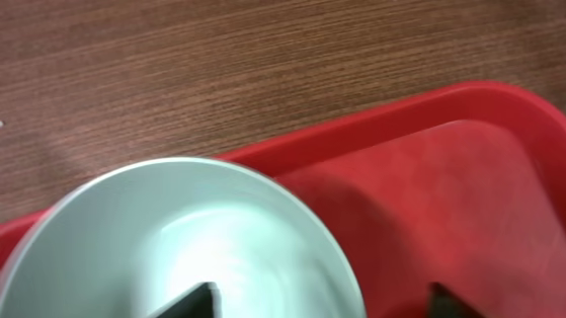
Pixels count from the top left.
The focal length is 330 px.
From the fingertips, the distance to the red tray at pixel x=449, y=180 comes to 9.8 cm.
